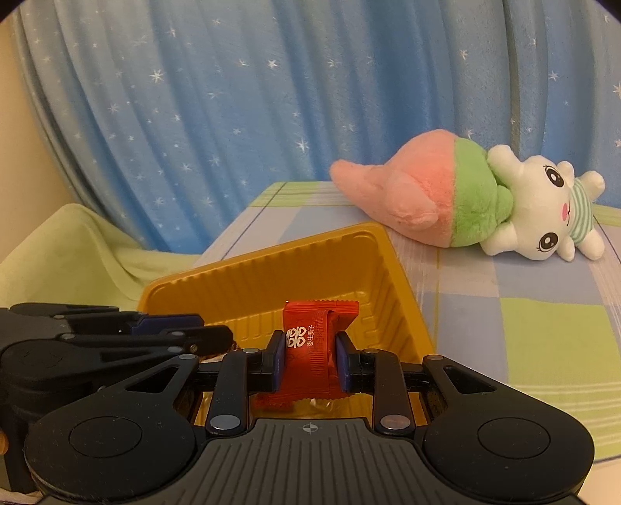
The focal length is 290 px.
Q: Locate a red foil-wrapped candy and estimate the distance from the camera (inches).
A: (316, 342), 5 inches
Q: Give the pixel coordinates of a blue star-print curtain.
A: (232, 97)
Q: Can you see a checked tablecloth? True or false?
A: true
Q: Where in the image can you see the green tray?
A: green tray not found
